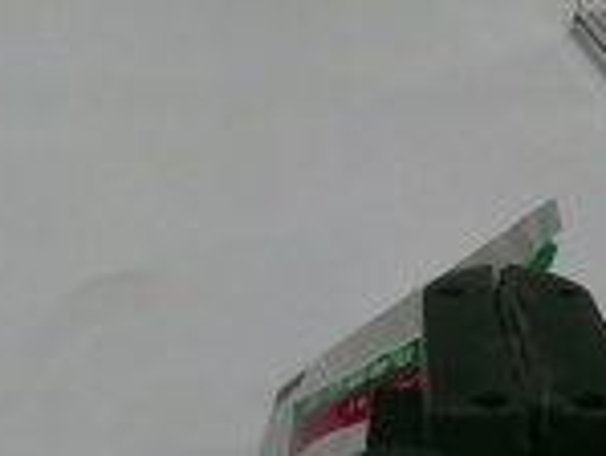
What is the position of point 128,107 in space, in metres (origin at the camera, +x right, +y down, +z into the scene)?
(-0.044, -0.030, 0.237)

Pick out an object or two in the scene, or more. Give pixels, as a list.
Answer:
- sachet [364,396]

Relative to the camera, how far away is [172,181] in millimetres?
217

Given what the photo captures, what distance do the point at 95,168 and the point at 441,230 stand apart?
0.273 ft

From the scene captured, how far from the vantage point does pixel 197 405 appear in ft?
0.554

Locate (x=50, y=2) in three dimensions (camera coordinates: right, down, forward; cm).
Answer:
(-7.2, -6.5, 27.2)

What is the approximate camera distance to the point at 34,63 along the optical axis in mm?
249

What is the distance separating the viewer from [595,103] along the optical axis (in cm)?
25.7

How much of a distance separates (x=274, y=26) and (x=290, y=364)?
0.427 ft

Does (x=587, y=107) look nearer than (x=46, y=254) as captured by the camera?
No

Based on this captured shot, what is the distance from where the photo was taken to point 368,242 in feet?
0.674

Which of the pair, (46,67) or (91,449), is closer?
(91,449)

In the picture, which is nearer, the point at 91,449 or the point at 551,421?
the point at 551,421

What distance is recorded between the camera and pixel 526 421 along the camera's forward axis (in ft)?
0.257

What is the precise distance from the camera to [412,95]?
0.253m

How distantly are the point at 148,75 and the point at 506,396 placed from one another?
0.187 m

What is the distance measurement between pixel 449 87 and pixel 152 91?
0.083 m

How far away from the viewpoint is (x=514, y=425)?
77 mm
